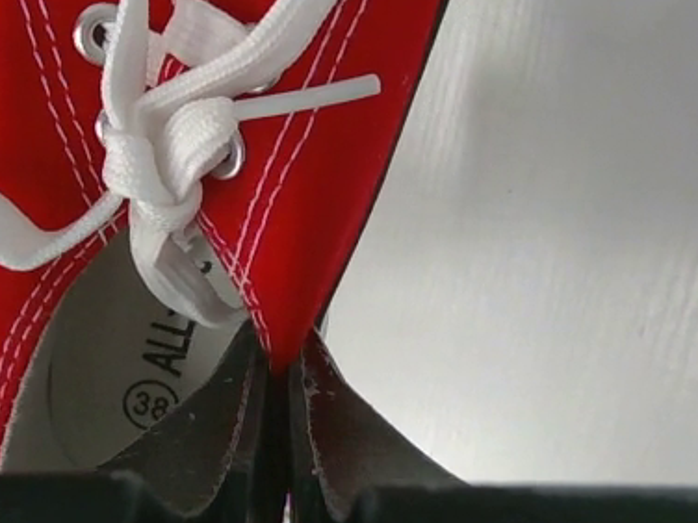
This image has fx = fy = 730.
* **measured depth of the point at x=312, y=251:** 11.2 centimetres.
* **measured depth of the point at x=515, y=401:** 28.6 centimetres.
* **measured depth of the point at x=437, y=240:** 29.4 centimetres.
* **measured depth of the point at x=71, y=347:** 13.2 centimetres.
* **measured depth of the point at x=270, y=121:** 10.6 centimetres.
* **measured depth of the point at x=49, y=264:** 12.3 centimetres.
